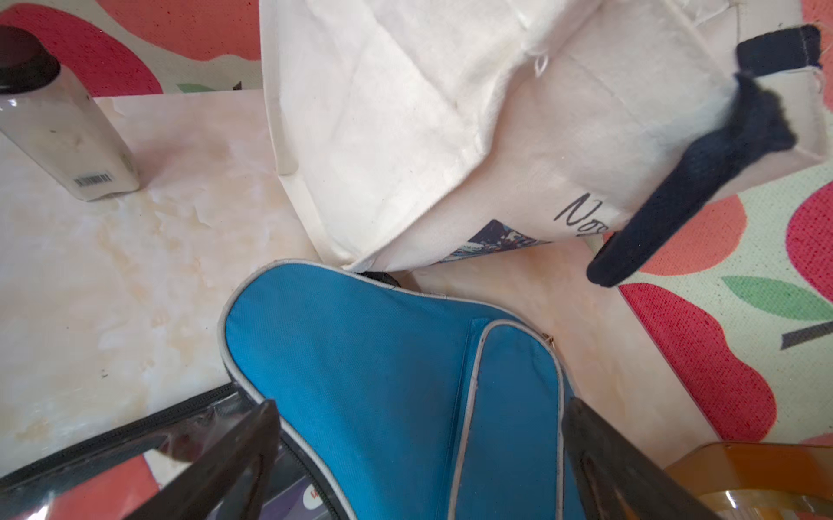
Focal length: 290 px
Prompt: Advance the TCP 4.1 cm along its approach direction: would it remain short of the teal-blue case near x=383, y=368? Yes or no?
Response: yes

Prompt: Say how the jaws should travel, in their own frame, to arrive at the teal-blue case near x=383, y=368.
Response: left 2.4 cm / down 6.2 cm / forward 7.7 cm

